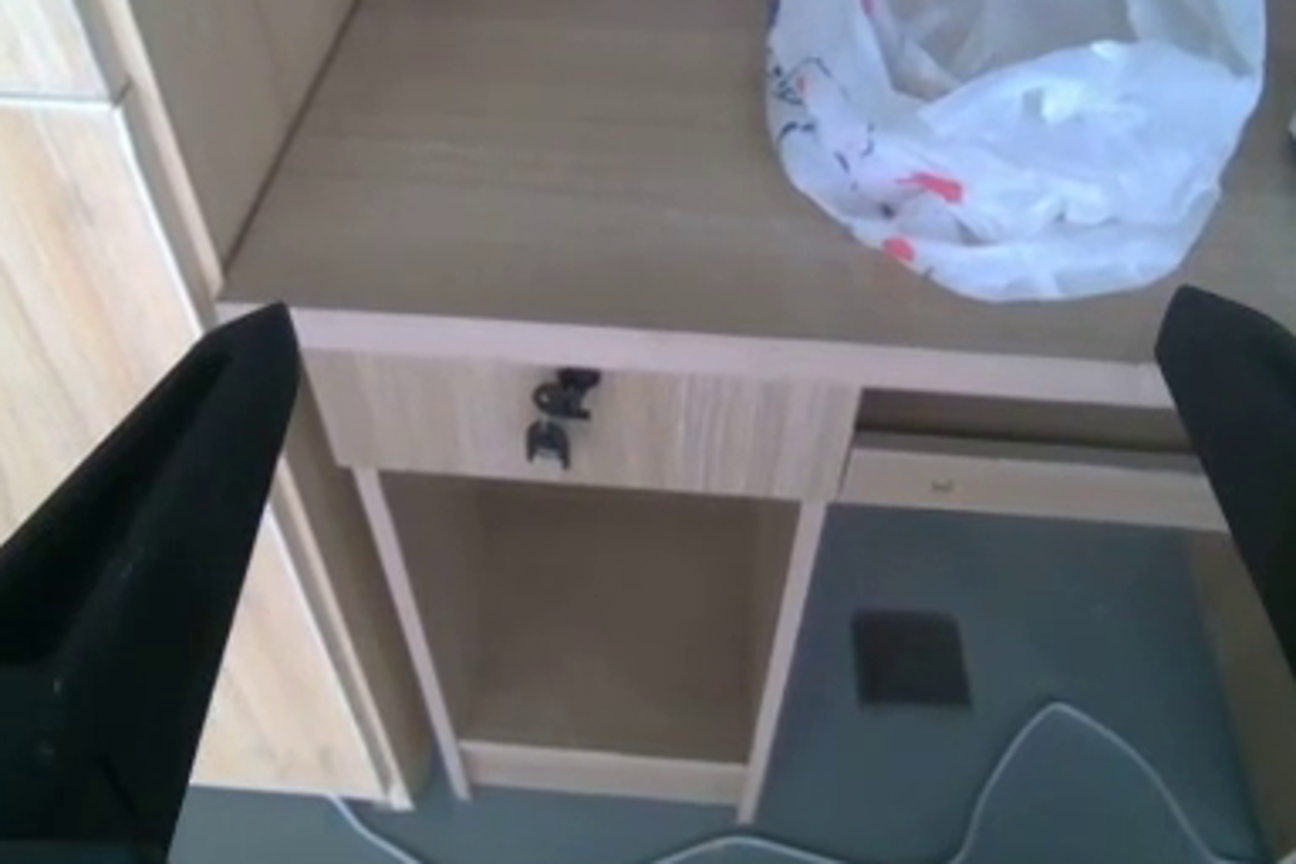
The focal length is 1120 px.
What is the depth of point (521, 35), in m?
0.695
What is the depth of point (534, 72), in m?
0.668
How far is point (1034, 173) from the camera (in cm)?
49.3
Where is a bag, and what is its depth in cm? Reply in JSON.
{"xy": [1014, 72], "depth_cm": 45.7}
